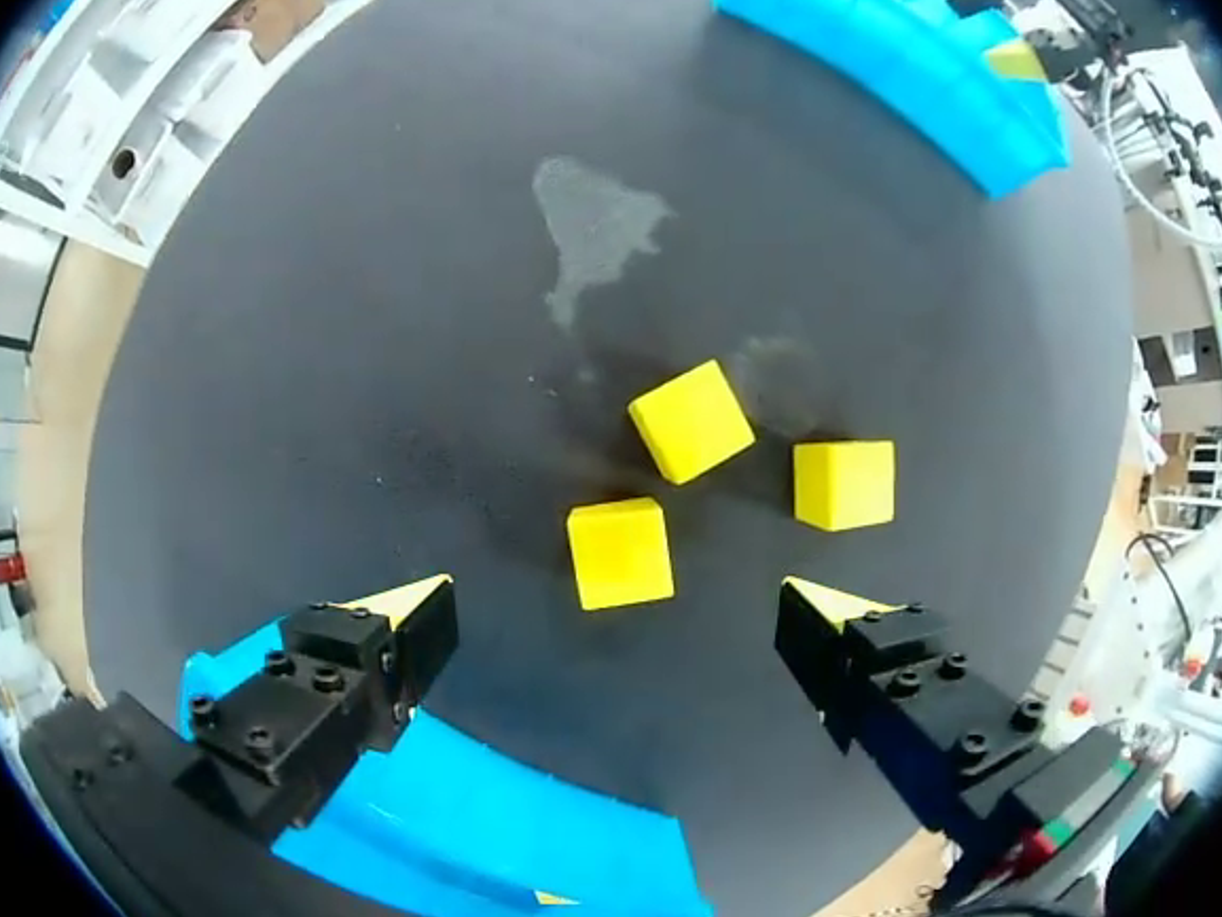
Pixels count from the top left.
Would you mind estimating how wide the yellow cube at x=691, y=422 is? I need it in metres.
About 0.031 m
